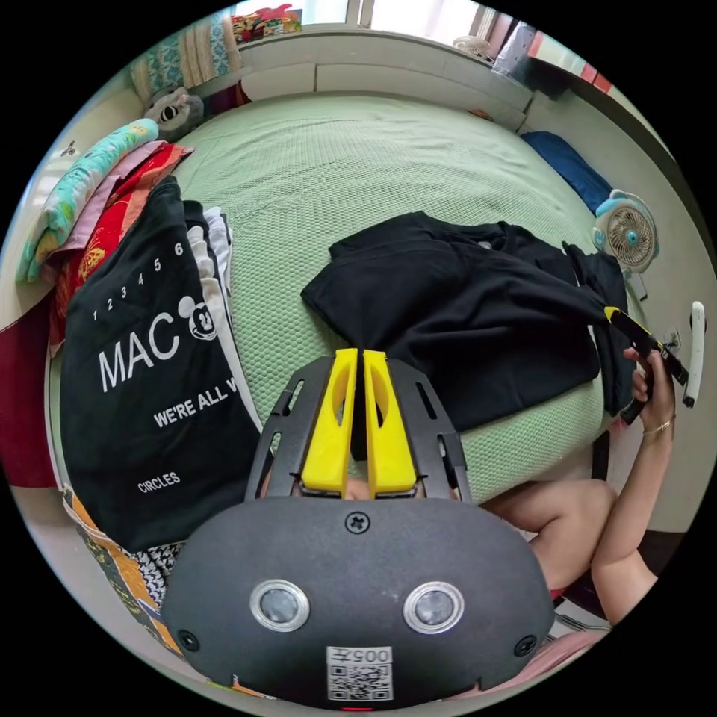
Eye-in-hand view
Work out whether the point at (476,479) or the point at (417,191) is the more distant one.
=> the point at (417,191)
Tell me how far into the scene the point at (528,388) sits, measured from the camera.
=> around 27.8cm
What's the distance to the point at (497,465) from the camera position?
=> around 25.8cm
what is distance between the point at (528,388) and the point at (497,429)
=> around 9.3cm
What distance is there between the point at (338,265) and the point at (476,479)?
=> around 37.1cm
